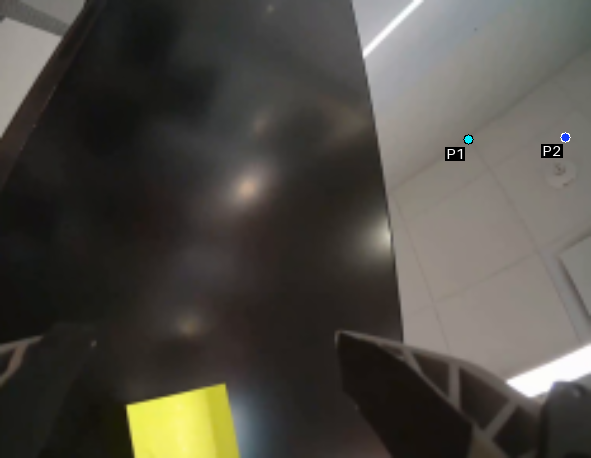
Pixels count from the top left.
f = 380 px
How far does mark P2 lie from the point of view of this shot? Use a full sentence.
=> In this image, the depth of mark P2 is roughly 2.03 meters.
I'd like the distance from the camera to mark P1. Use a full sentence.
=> From the lens, mark P1 is about 2.49 meters away.
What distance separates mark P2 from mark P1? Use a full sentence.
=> The real-world distance between mark P2 and mark P1 is approximately 0.59 meters.
